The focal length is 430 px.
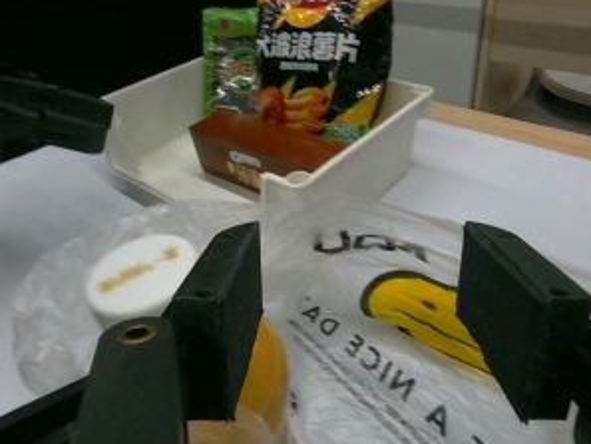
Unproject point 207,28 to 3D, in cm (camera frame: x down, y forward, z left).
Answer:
(-21.8, 49.8, 9.8)

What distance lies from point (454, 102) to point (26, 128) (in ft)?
5.01

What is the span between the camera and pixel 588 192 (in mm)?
369

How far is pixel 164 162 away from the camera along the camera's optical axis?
19.78 inches

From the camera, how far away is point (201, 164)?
46.5 centimetres

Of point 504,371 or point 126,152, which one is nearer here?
point 504,371

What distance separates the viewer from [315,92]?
0.39 metres

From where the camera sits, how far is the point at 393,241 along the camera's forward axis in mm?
258

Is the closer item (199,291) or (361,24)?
(199,291)

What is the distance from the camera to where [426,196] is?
39.5 centimetres

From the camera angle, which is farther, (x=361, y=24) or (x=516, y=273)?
(x=361, y=24)

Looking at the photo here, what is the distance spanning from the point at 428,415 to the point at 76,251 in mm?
208

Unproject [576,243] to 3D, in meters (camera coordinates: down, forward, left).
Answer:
(0.017, 0.321, -0.219)

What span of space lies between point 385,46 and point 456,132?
158mm

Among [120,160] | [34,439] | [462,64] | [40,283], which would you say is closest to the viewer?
[34,439]

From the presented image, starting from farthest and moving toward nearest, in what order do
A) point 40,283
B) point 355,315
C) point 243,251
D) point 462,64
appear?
point 462,64
point 355,315
point 40,283
point 243,251

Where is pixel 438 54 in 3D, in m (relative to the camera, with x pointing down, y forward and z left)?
(-0.597, 1.515, -0.513)

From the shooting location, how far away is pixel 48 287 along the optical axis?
0.720 feet

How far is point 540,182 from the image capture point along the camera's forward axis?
0.39 metres

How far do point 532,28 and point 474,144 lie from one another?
1.13 meters

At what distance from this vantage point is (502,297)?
0.260ft

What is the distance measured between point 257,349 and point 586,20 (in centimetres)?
149.2

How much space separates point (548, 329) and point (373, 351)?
0.673ft
